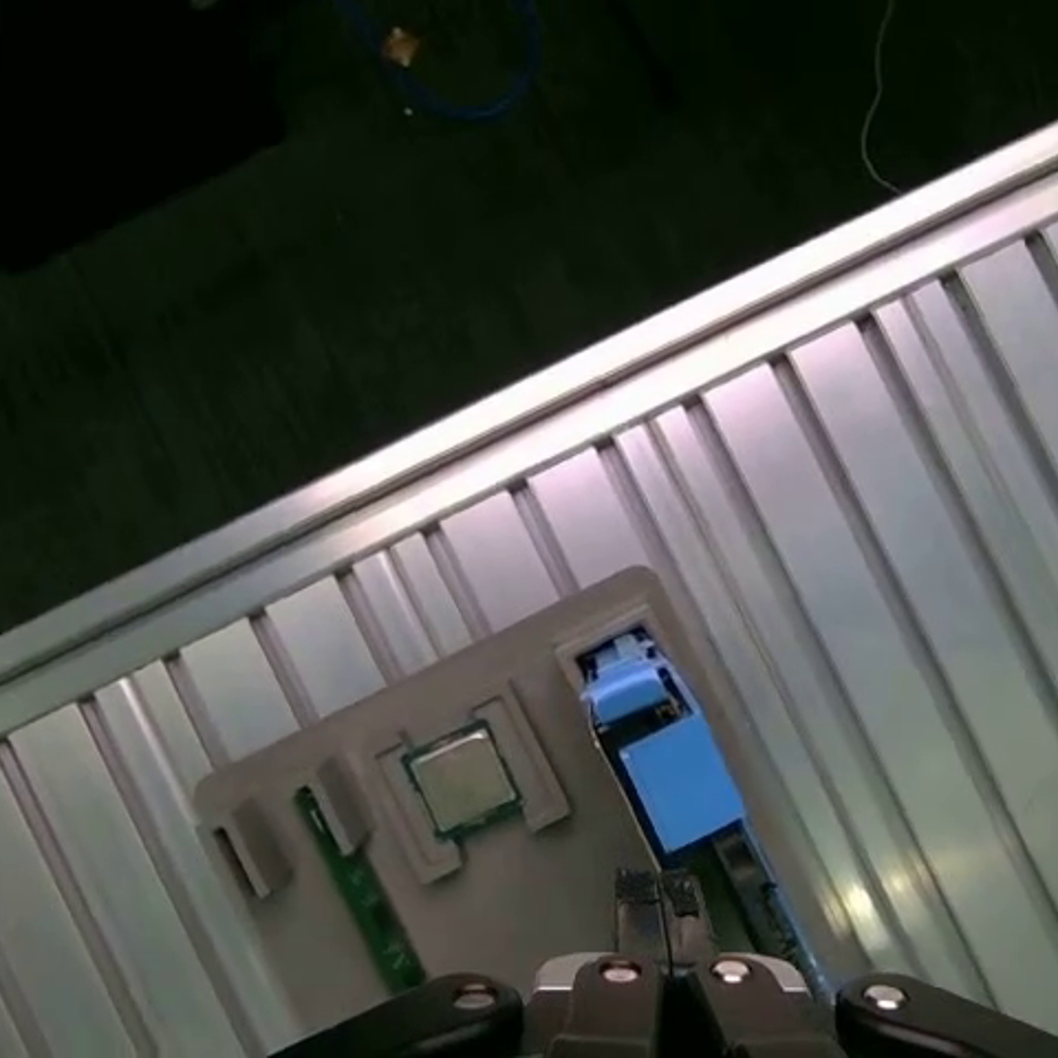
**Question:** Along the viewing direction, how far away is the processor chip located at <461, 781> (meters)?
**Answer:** It's roughly 0.335 meters from the lens.

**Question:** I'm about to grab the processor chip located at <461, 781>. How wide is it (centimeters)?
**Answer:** 3.3 centimeters, roughly.

